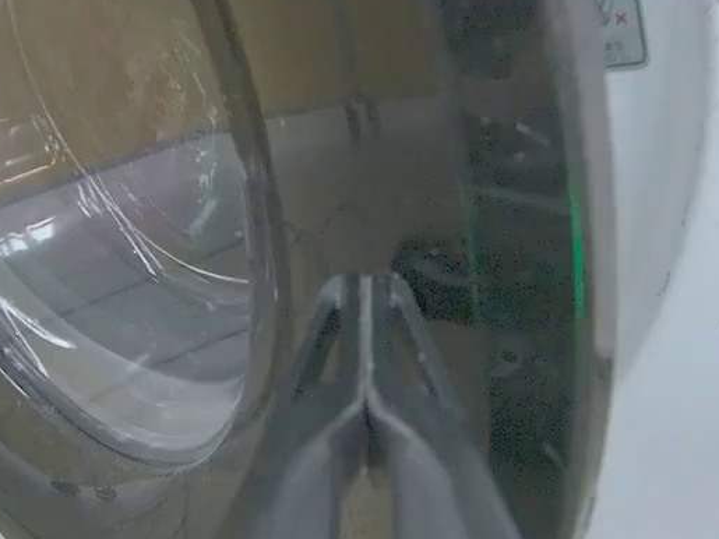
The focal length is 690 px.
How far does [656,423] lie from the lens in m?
0.237

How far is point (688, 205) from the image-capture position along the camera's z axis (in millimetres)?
199

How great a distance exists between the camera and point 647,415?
23.7cm

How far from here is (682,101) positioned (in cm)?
19.3

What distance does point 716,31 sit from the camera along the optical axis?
0.173 meters

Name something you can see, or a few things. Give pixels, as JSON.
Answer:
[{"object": "glass bowl", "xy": [49, 180]}]

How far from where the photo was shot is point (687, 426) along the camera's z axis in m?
0.232

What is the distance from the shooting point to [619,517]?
0.872 feet
